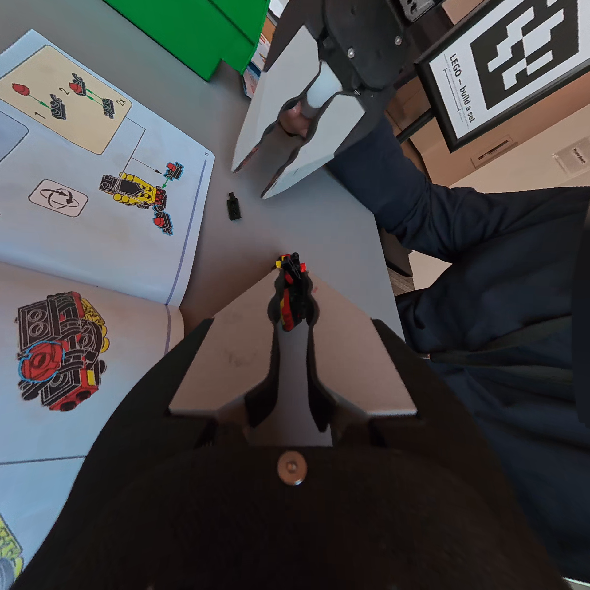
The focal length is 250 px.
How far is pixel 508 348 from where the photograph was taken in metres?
0.285

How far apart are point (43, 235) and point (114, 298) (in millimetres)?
38

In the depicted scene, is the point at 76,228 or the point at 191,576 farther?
the point at 76,228

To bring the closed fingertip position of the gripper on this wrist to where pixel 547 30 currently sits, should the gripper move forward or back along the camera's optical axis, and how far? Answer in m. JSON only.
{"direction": "forward", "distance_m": 0.324}

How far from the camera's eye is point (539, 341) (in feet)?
0.892

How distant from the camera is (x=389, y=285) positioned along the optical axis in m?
0.338

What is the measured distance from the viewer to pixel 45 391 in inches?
2.96

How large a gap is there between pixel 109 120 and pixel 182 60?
114mm

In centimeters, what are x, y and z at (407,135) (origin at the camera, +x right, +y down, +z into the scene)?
(30.1, -42.9, 66.4)

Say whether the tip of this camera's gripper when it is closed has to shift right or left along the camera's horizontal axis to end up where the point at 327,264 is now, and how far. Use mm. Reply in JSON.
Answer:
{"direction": "right", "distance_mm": 33}

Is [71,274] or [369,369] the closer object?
[369,369]

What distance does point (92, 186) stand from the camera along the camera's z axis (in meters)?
0.123

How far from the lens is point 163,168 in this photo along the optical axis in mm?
157

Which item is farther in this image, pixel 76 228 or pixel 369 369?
pixel 76 228

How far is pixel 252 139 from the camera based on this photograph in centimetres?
17.1

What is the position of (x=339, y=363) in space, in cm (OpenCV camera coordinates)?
(1.4, 2.1, 7.7)

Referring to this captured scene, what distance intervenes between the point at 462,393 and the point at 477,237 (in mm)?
226

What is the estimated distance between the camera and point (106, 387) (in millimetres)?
85

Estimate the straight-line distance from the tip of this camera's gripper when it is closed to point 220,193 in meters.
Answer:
0.088

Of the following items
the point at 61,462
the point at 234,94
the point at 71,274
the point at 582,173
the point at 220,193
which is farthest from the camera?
the point at 582,173

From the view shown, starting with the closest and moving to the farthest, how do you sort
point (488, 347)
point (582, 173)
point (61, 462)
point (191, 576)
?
point (191, 576), point (61, 462), point (488, 347), point (582, 173)

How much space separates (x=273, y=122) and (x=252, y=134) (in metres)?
0.017

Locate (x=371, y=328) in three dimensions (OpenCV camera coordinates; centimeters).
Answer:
(2.8, 1.2, 9.1)

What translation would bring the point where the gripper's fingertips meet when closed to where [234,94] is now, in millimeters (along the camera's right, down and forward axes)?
(-60, -185, 94)

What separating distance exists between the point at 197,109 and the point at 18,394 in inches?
8.73

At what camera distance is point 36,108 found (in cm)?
11.9

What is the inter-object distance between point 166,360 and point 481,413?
1.119ft
